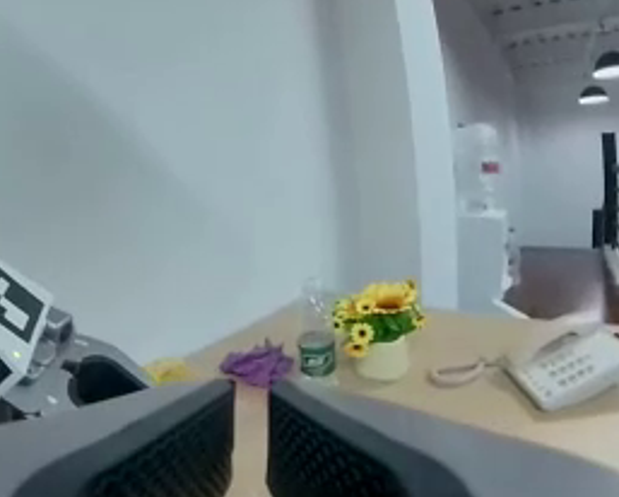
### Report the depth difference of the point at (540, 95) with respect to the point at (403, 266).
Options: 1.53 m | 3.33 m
3.33 m

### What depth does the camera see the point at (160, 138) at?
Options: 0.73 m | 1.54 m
0.73 m

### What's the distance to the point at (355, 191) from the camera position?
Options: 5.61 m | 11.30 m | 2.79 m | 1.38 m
1.38 m

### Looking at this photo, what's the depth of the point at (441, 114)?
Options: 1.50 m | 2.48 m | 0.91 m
1.50 m

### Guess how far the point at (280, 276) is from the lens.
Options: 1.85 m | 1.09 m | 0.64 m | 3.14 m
1.09 m

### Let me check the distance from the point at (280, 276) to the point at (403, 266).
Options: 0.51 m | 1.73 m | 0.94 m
0.51 m

